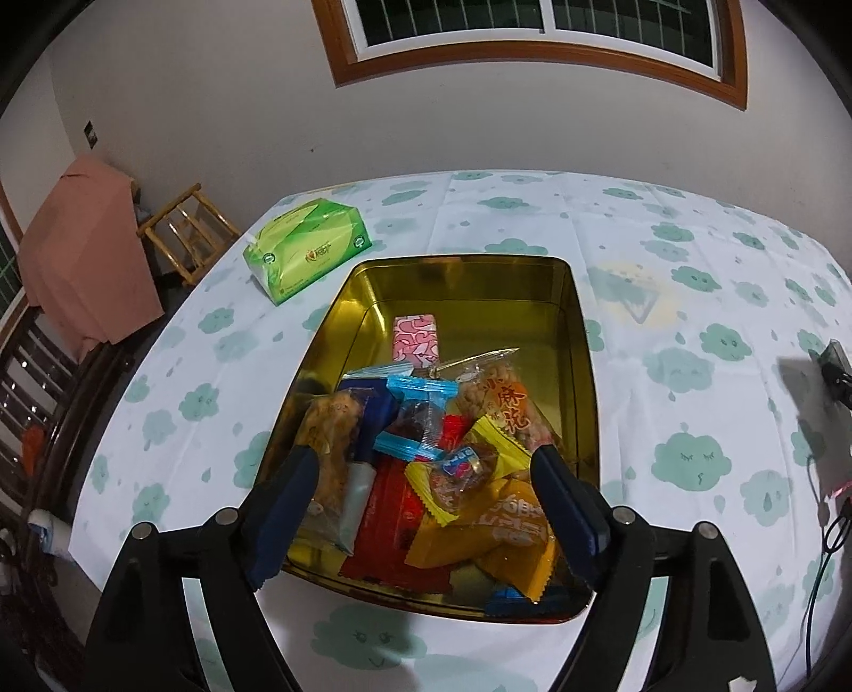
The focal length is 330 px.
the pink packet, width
About 3.2 centimeters.
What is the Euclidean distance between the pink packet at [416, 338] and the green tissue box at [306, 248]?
About 18.6 centimeters.
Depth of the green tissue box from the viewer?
About 32.5 centimeters.
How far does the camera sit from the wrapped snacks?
About 18.1 centimeters.
